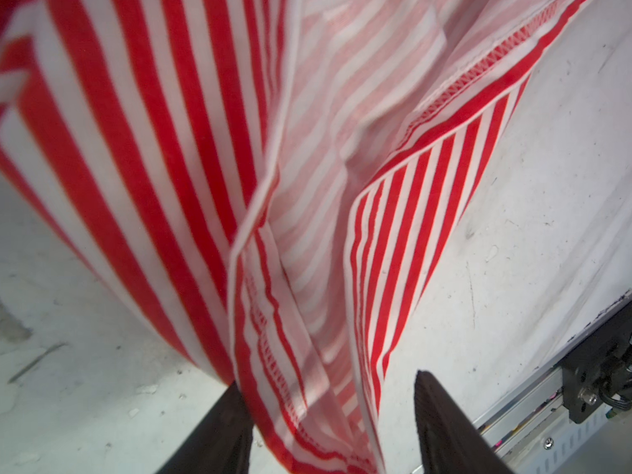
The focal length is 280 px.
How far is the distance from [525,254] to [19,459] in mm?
242

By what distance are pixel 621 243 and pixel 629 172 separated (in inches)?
2.05

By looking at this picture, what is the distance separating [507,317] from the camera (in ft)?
0.56

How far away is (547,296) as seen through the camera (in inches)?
7.08

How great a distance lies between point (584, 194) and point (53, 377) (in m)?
0.28

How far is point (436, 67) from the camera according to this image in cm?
10.7

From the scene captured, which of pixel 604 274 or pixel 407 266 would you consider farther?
pixel 604 274

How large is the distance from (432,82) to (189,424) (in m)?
0.16

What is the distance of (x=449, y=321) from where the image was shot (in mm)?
155

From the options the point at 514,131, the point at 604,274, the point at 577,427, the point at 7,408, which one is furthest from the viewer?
the point at 577,427

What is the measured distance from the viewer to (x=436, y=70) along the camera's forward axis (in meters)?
0.11

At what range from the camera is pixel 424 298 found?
0.14 m

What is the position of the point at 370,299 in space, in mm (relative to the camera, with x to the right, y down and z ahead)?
(25, 26, 126)

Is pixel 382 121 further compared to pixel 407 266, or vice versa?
pixel 407 266

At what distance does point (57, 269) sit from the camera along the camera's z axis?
0.09m

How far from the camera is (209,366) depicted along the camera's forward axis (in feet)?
0.36

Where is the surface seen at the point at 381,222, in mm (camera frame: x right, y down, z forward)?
(28, -6, 117)

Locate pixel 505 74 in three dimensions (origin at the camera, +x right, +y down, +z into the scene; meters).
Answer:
(0.085, -0.068, 0.117)

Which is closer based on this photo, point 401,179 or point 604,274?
point 401,179

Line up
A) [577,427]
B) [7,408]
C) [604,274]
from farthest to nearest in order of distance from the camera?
1. [577,427]
2. [604,274]
3. [7,408]

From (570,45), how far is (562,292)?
0.14m

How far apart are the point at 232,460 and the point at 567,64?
217 mm

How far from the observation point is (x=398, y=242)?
123 mm
